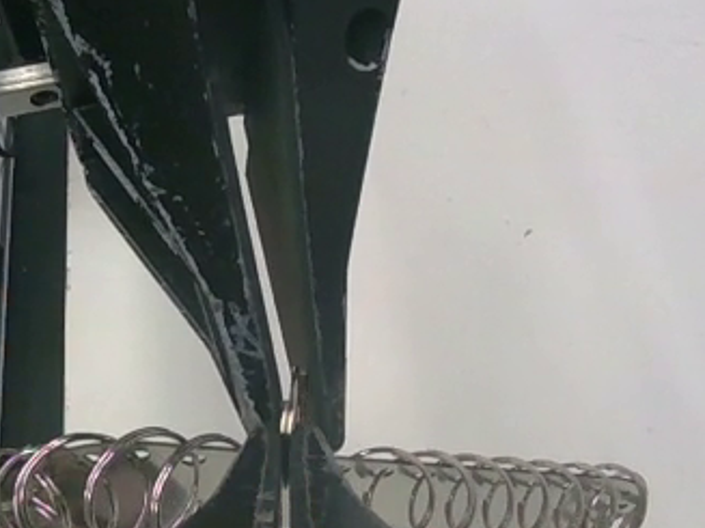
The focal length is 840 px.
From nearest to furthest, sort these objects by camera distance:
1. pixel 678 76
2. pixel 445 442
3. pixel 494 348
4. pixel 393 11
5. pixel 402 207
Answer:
pixel 393 11 < pixel 445 442 < pixel 494 348 < pixel 402 207 < pixel 678 76

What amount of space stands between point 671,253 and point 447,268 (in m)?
0.134

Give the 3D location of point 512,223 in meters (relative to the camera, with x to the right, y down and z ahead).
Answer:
(0.094, -0.023, 0.512)

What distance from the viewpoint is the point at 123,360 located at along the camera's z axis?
440 mm

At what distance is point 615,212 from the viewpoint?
0.523 metres

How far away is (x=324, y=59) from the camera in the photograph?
0.129 metres

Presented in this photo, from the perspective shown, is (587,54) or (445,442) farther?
(587,54)

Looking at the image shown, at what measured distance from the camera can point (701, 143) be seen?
1.838 feet

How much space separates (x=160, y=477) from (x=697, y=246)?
43.7 centimetres

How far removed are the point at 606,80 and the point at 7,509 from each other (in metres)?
0.519

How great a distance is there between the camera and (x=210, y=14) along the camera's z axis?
125 mm

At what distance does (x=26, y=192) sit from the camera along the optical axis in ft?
1.646

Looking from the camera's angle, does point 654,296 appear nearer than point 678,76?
Yes

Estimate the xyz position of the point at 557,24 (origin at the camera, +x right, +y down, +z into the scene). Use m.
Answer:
(0.141, -0.164, 0.612)

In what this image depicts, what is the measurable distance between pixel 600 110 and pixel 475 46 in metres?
0.095

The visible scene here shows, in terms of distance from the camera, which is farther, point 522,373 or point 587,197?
point 587,197

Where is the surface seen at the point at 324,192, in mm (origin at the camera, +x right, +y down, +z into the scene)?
(-5, -11, 141)

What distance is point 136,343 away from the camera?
447 millimetres

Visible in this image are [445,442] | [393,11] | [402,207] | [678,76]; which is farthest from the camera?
[678,76]

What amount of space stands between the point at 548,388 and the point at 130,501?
335 mm

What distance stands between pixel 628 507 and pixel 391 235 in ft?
0.988

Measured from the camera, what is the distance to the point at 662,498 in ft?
1.383

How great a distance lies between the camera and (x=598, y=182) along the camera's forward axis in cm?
53.5
